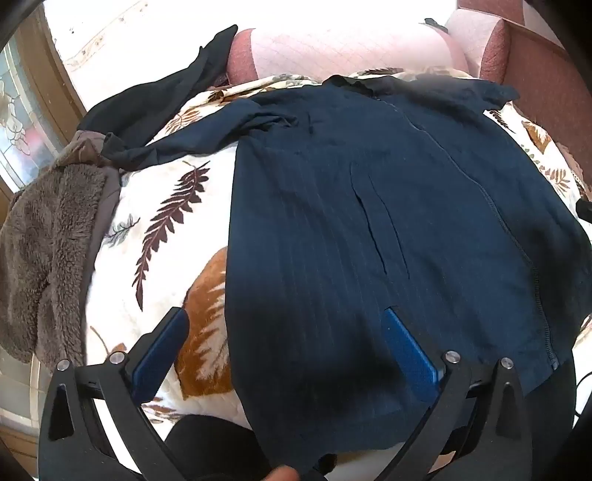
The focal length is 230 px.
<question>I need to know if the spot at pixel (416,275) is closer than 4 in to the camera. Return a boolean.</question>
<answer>False</answer>
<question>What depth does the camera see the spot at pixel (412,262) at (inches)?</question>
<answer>6.1 in</answer>
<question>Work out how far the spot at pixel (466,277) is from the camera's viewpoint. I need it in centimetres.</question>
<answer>13.7 cm</answer>
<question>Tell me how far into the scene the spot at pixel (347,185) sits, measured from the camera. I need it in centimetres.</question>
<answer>21.2 cm</answer>
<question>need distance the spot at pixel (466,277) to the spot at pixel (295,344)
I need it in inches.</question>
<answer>5.6 in</answer>
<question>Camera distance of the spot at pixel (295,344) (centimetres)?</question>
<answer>14.0 cm</answer>
